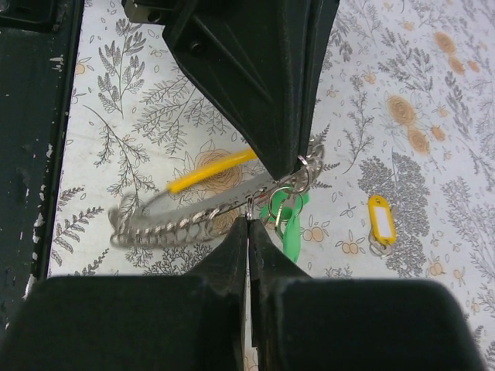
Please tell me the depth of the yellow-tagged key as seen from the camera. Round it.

28 centimeters

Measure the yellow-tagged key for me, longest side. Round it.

5 centimeters

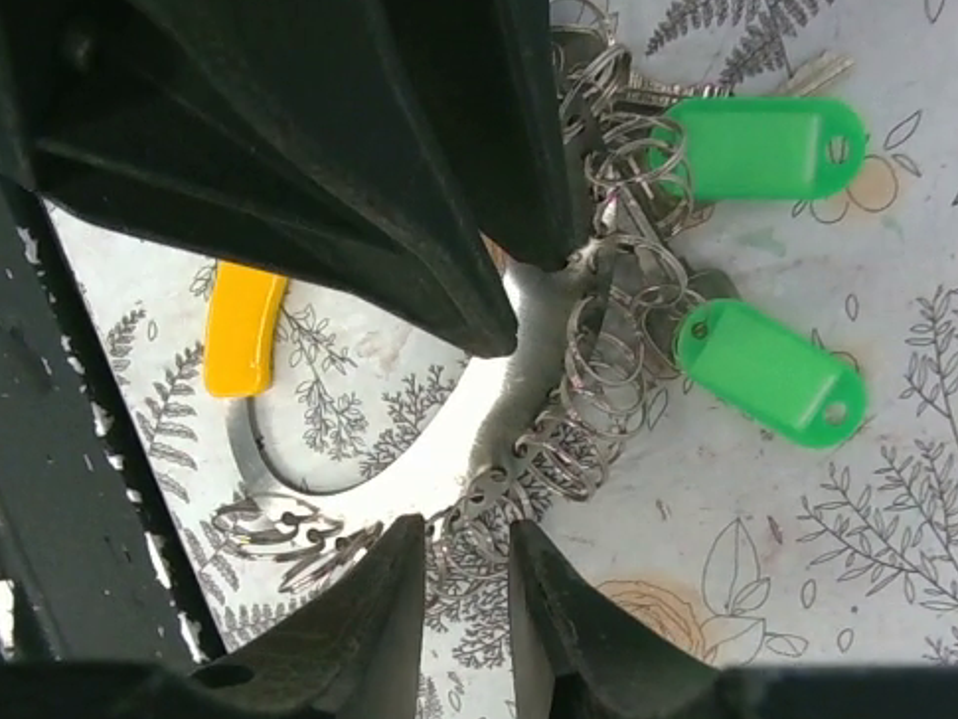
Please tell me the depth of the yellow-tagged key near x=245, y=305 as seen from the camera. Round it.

19 centimeters

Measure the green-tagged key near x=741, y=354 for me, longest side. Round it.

5 centimeters

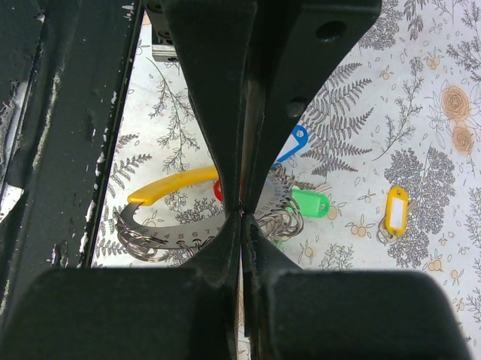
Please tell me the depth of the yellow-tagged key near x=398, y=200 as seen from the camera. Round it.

29 centimeters

